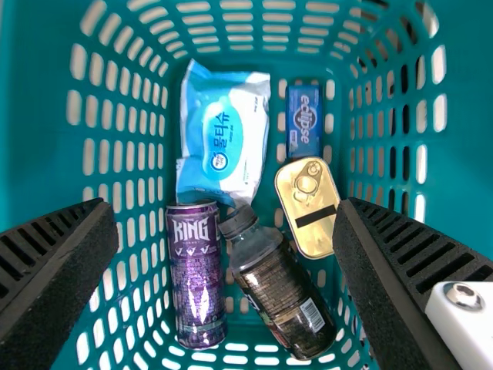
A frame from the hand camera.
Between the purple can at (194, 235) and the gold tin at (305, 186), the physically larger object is the purple can.
